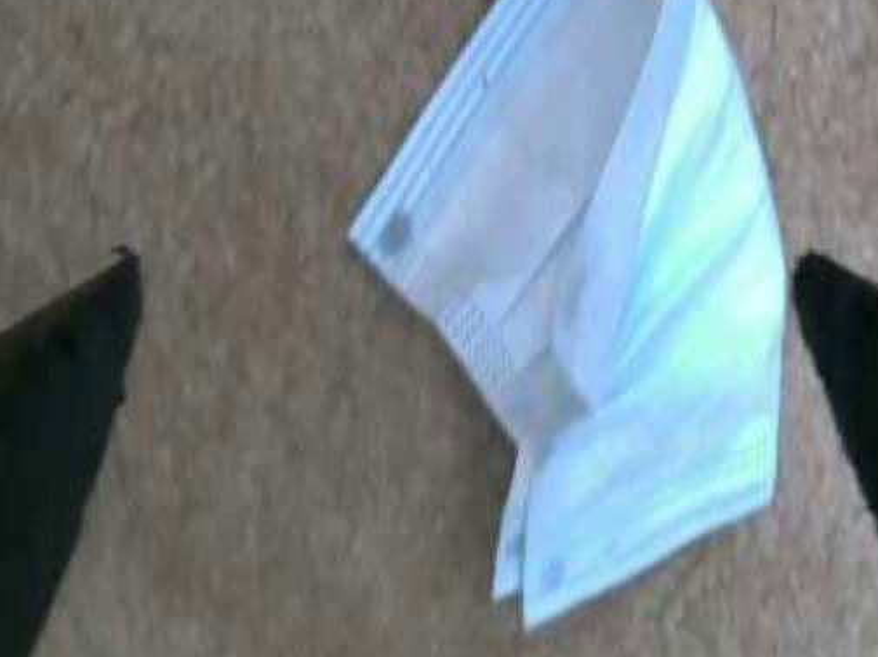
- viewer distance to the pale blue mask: 19 centimeters
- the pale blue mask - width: 9 centimeters
